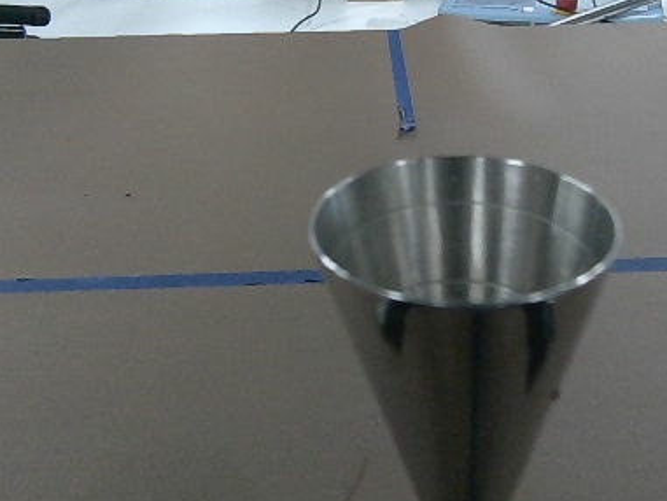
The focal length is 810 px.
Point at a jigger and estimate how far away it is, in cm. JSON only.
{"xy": [464, 263], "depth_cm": 14.7}
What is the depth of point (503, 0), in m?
1.14
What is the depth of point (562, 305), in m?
0.11
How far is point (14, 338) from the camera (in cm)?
29.9
